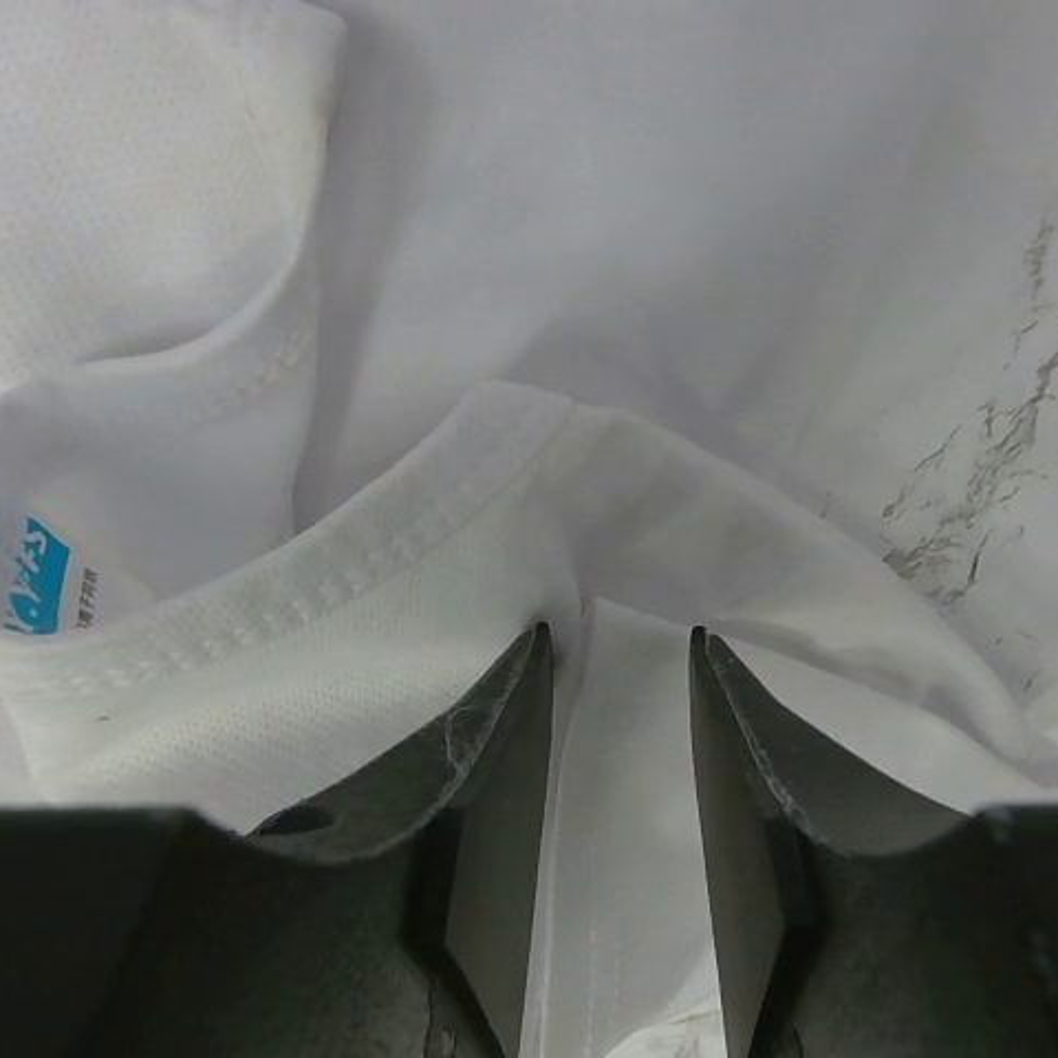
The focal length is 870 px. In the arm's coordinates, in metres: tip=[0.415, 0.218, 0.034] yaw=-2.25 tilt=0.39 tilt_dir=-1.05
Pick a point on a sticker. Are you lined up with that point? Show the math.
Sticker: at (42, 556)
Going straight down, the gripper lands at: (611, 624)
Error right in the picture ≈ -0.085 m
Error up in the picture ≈ 0.026 m
Picture right, in the arm's axes = (cos(yaw), sin(yaw)) = (cos(-2.25), sin(-2.25)) = (-0.628, -0.778)
Picture up, in the arm's axes = (-sin(yaw), cos(yaw)) = (0.778, -0.628)
Move = error right × picture right + error up × picture up = -0.085 × (-0.628, -0.778) + 0.026 × (0.778, -0.628) = (0.074, 0.050) m
Goal = tip + move = (0.415, 0.218) + (0.074, 0.050) = (0.489, 0.268) m
Length of the move = √(0.074² + 0.050²) = 0.089 m
Lined up (within 0.02 m)? 0.089 ≥ 0.02, so no
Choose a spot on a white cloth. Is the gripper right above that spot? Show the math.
White cloth: at (179, 649)
Going straight down, the gripper lands at: (611, 624)
Error right in the picture ≈ -0.068 m
Error up in the picture ≈ 0.012 m (as if seen from straight overhead; perspective puts the point's pixel below the landing spot)
Picture right, in the arm's axes = (cos(yaw), sin(yaw)) = (cos(-2.25), sin(-2.25)) = (-0.628, -0.778)
Picture up, in the arm's axes = (-sin(yaw), cos(yaw)) = (0.778, -0.628)
Move = error right × picture right + error up × picture up = -0.068 × (-0.628, -0.778) + 0.012 × (0.778, -0.628) = (0.052, 0.045) m
Goal = tip + move = (0.415, 0.218) + (0.052, 0.045) = (0.467, 0.263) m
Length of the move = √(0.052² + 0.045²) = 0.069 m
Lined up (within 0.02 m)? 0.069 ≥ 0.02, so no
